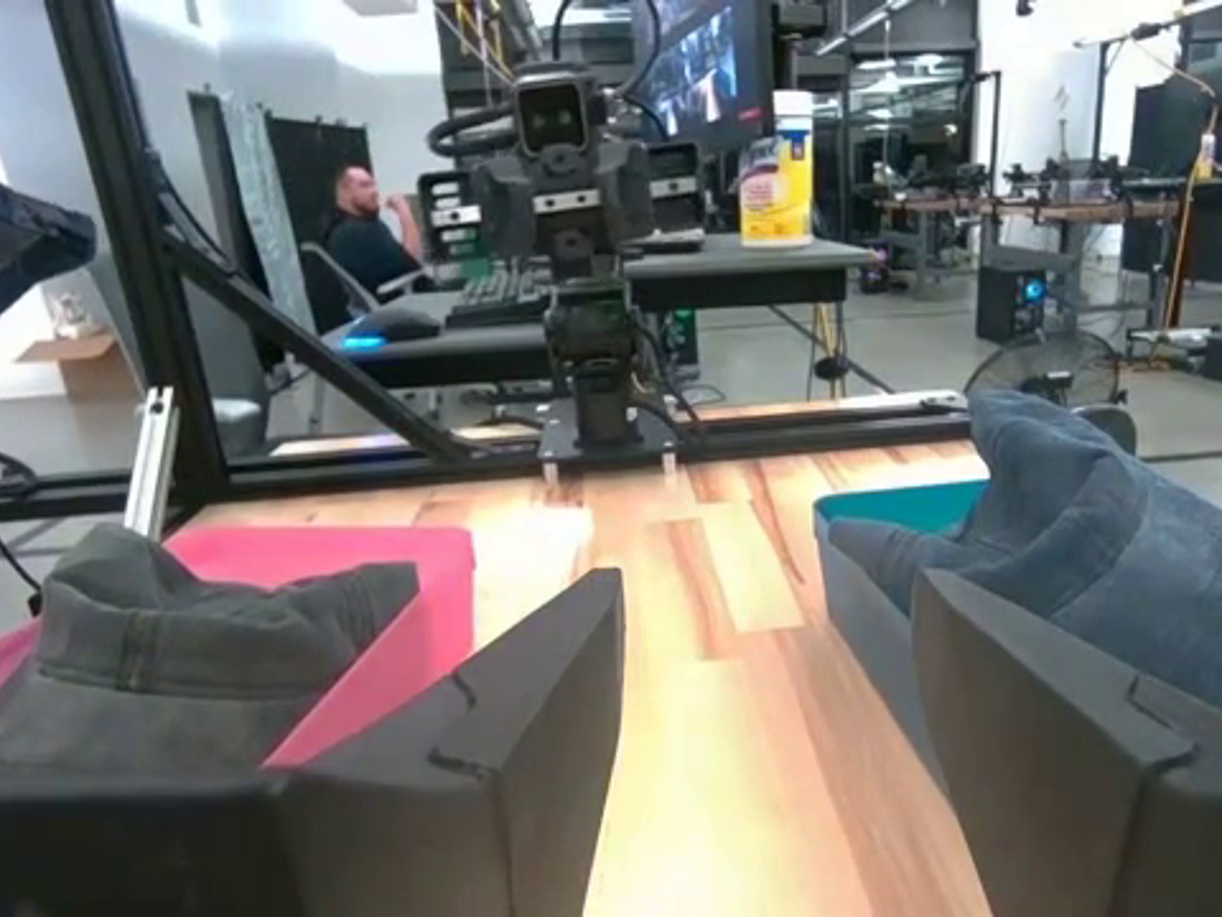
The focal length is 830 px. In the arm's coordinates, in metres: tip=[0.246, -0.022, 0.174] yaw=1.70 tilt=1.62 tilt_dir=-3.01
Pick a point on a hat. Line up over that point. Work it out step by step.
Hat: at (182, 666)
Spot straight below the gripper: below the image
Gap right in the image ≈ -0.213 m
Gap up in the image ≈ 0.173 m
Image right, in the arm's axes = (cos(yaw), sin(yaw)) = (cos(1.70), sin(1.70)) = (-0.129, 0.992)
Image up, in the arm's axes = (-sin(yaw), cos(yaw)) = (-0.992, -0.129)
Move = gap right * image right + gap up * image up = -0.213 * (-0.129, 0.992) + 0.173 * (-0.992, -0.129) = (-0.144, -0.234) m
Target = tip + move = (0.246, -0.022) + (-0.144, -0.234) = (0.102, -0.256) m
Distance to move = sqrt((-0.144)^2 + (-0.234)^2) = 0.275 m
Already lined up (within 0.02 m)? 0.275 >= 0.02, so no
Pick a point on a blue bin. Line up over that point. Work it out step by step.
Blue bin: at (927, 508)
Spot straight below the gripper: below the image
Gap right in the image ≈ 0.119 m
Gap up in the image ≈ 0.359 m
Image right, in the arm's axes = (cos(yaw), sin(yaw)) = (cos(1.70), sin(1.70)) = (-0.129, 0.992)
Image up, in the arm's axes = (-sin(yaw), cos(yaw)) = (-0.992, -0.129)
Move = gap right * image right + gap up * image up = 0.119 * (-0.129, 0.992) + 0.359 * (-0.992, -0.129) = (-0.371, 0.072) m
Target = tip + move = (0.246, -0.022) + (-0.371, 0.072) = (-0.125, 0.050) m
Distance to move = sqrt((-0.371)^2 + 0.072^2) = 0.378 m
Already lined up (within 0.02 m)? 0.378 >= 0.02, so no
